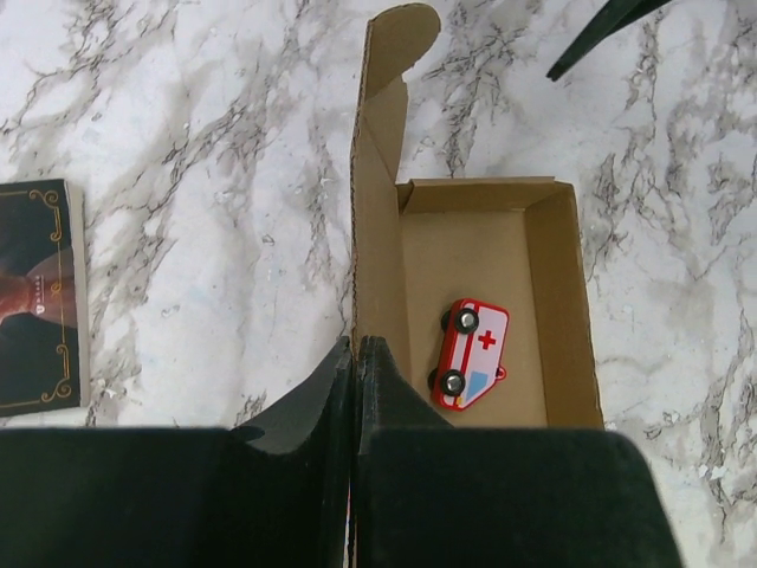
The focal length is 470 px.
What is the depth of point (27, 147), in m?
0.318
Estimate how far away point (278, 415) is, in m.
0.084
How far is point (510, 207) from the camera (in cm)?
31.8
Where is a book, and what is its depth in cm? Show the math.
Location: (43, 286)
Edges: (44, 181), (44, 411)
Apparent span = 411 - 181 = 230 px
Actual span: about 14.3 cm
Distance = focal length * actual span / apparent span = 470 * 14.3 / 230 = 29.2 cm
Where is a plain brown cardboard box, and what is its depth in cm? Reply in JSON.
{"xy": [434, 241], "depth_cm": 31.5}
